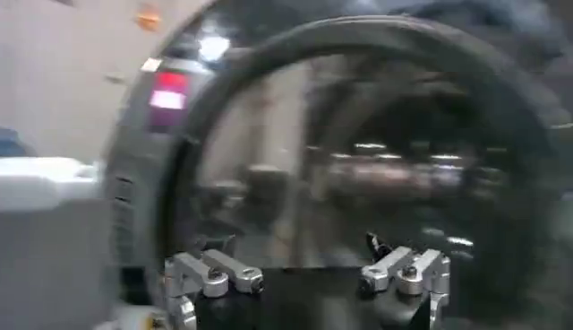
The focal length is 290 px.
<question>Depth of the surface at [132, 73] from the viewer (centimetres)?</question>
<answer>308.0 cm.</answer>
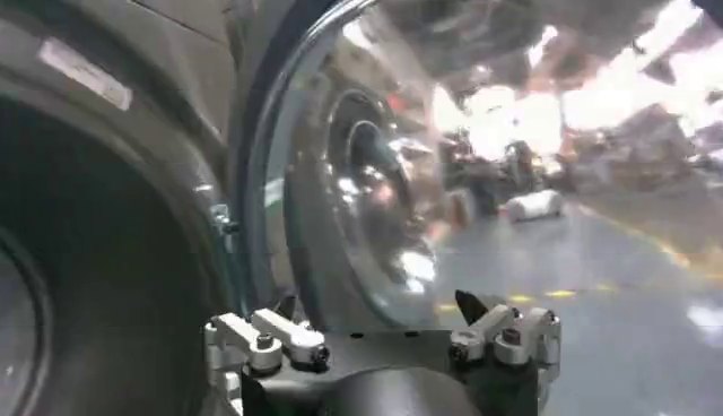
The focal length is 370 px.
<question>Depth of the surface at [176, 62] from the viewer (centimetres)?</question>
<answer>42.6 cm.</answer>
